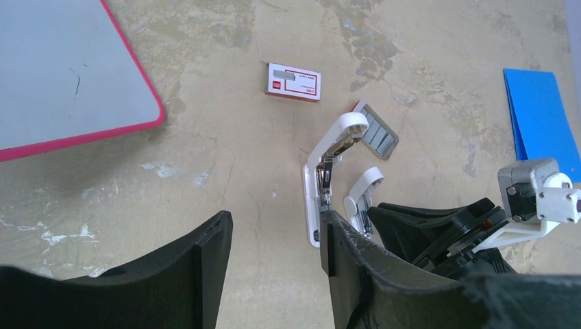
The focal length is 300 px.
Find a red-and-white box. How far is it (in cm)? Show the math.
Position in the image: (293, 82)
Endpoints: (268, 78), (320, 87)
Apparent size = sqrt((320 - 268)^2 + (87 - 78)^2) = 53 px
Physical size: about 6.7 cm
Distance from the camera = focal length * physical size / apparent size = 300 * 6.7 / 53 = 37.9 cm
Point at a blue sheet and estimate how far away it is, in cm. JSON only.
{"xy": [543, 136], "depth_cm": 54.7}
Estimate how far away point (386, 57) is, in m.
0.441
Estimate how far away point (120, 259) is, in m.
0.289
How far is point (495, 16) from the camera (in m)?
0.551
